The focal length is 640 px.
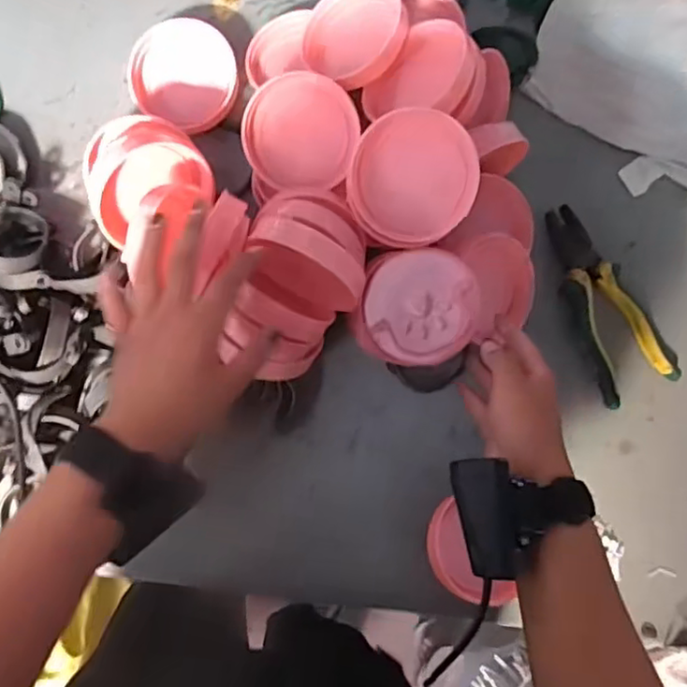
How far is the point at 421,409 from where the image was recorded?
23.31 inches

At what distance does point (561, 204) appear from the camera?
613mm

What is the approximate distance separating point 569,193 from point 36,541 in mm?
537

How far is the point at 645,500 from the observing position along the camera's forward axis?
60.2 cm

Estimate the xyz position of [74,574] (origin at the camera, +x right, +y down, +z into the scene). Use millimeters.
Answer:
(-143, 123, 337)

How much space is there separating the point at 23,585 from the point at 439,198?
1.224 feet

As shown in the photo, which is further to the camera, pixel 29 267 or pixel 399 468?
pixel 399 468

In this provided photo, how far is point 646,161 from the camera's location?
0.638 m

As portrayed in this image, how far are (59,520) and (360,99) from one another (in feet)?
1.341

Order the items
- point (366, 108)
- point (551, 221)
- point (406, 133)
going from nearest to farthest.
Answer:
point (406, 133)
point (366, 108)
point (551, 221)

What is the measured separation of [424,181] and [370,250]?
0.249 feet

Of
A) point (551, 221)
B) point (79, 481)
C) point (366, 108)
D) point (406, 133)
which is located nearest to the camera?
point (79, 481)

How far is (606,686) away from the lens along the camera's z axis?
1.126 feet

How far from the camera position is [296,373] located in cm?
51.9

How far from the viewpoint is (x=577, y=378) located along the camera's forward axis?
603 millimetres

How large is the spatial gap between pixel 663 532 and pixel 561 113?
41.7 cm

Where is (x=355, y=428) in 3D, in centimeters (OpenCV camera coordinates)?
(1.1, 7.8, 58.4)

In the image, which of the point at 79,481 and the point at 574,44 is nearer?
the point at 79,481

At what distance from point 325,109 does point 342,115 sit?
0.049 ft

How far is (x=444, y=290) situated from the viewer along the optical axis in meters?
0.510

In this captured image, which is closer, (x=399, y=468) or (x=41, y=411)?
(x=41, y=411)

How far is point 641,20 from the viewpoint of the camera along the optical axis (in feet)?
1.934

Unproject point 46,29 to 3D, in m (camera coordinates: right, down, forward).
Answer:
(-0.277, -0.293, 0.592)
